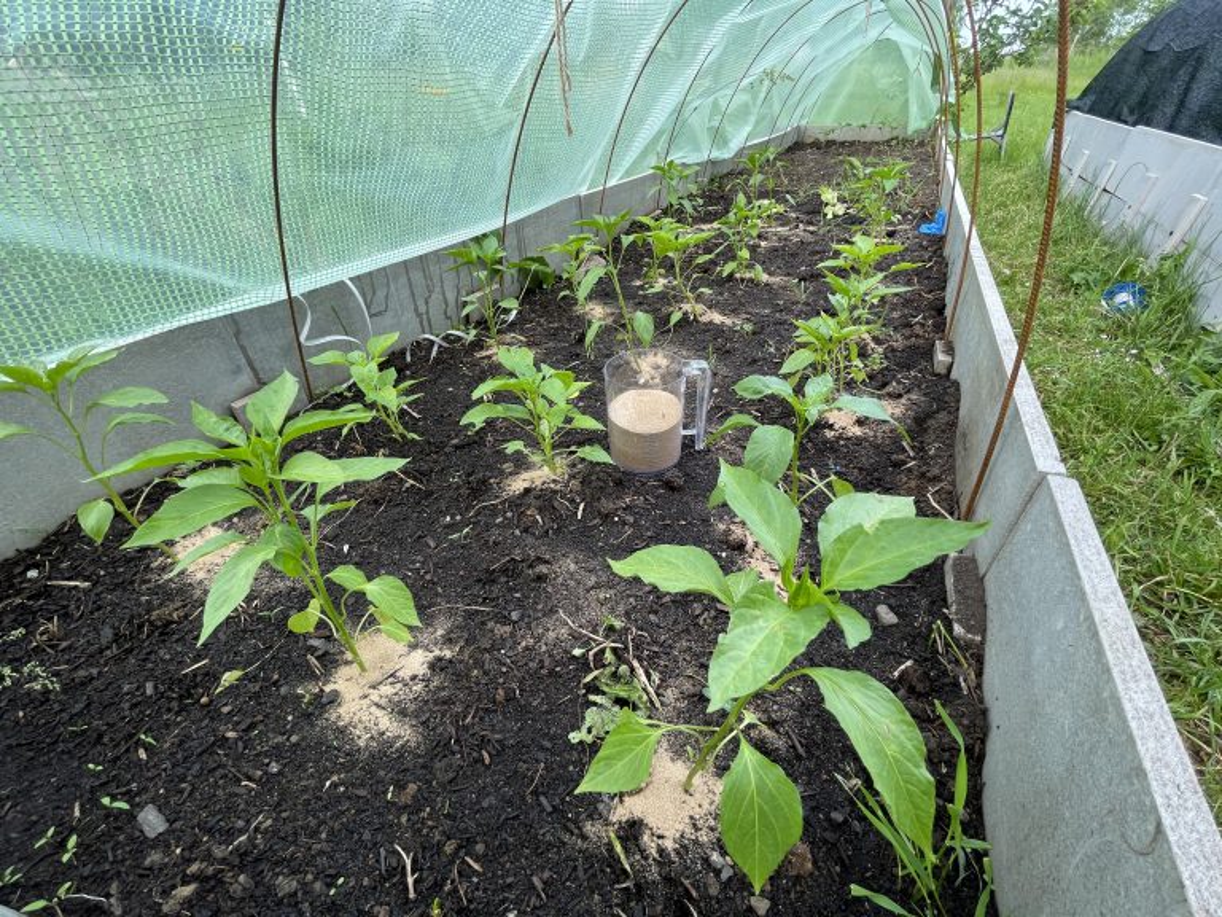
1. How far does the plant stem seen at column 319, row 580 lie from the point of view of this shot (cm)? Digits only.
60.2
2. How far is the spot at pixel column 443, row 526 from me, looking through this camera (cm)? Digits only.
85.5
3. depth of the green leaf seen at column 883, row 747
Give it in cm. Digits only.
39.5
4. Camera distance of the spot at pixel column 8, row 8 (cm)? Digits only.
61.4
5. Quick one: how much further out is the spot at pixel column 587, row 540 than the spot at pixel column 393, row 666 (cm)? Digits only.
13.5
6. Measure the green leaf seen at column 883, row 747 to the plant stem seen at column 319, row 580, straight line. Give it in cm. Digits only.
46.8
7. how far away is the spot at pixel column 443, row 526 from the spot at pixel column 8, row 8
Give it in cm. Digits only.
63.8
